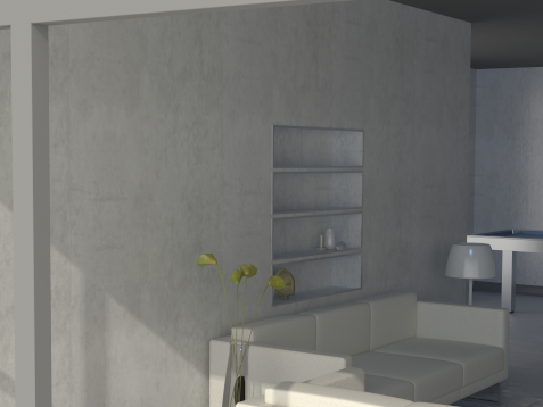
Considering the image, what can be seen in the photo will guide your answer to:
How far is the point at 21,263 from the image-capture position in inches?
67.6

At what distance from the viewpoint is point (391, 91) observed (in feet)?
21.2

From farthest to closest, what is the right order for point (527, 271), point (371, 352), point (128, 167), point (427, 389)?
1. point (527, 271)
2. point (371, 352)
3. point (427, 389)
4. point (128, 167)

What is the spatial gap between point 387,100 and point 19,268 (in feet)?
16.1

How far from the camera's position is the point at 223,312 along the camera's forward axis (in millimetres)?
5172

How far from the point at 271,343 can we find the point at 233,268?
1.44 ft

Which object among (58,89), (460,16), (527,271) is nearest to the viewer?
(58,89)

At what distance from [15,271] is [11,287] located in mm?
2466

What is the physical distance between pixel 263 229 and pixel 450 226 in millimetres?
2228

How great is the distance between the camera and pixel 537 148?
35.5 feet

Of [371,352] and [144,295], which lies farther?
[371,352]

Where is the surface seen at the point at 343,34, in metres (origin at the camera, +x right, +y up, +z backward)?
(0.43, 1.00, -5.98)

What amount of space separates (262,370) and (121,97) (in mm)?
1444

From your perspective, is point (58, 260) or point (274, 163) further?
point (274, 163)

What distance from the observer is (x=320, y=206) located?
623cm

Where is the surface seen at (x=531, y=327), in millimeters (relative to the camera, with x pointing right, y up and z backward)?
(2309, -1110, -8815)

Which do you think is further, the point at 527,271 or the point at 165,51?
the point at 527,271

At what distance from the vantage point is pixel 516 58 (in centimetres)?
990

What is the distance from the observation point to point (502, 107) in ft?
36.2

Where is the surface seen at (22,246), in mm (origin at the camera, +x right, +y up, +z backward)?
(-411, -71, -1713)

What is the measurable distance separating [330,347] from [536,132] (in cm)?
605

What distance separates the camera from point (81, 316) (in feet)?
14.4

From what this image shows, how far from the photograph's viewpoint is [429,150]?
6905 millimetres
